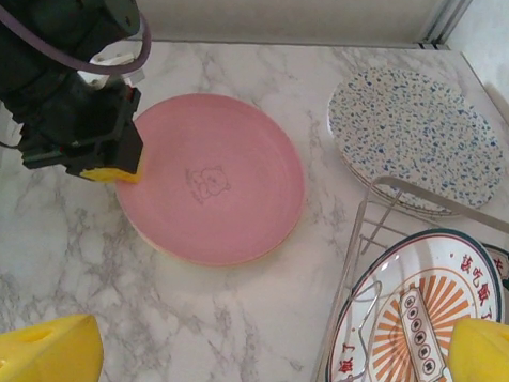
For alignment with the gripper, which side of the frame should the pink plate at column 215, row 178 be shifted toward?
Right
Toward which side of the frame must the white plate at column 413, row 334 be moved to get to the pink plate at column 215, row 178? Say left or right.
Left
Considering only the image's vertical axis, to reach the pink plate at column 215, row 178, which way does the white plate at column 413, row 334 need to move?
Up
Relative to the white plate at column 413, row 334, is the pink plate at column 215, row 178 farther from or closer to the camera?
Farther
